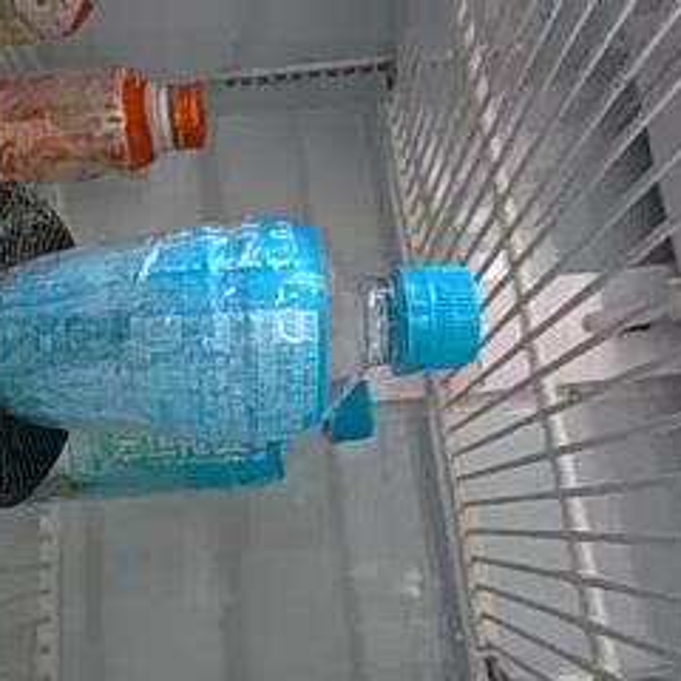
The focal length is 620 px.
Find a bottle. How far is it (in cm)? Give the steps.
Pixel: (75, 123)
Edges: (92, 69), (92, 177)
Span in the image = 177 - 69 = 108 px
True span ~ 6.0 cm
Distance = focal length * true span / span in the image = 620 * 6.0 / 108 = 34.4 cm
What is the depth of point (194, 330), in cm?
12.6
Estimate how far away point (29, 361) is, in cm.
13.9
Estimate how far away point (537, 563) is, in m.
0.419
